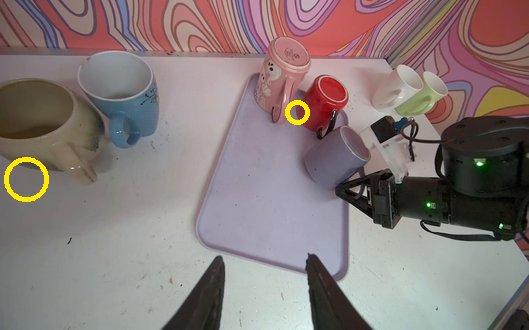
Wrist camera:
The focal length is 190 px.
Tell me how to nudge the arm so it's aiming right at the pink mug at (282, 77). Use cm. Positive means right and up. +3.4, +6.6
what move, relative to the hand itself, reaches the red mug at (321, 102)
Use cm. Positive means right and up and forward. +11.8, +2.0, +32.5
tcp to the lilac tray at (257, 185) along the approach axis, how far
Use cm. 22.7
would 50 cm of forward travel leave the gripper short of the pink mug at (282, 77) No.
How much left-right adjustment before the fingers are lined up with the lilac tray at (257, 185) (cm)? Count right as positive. -1.2
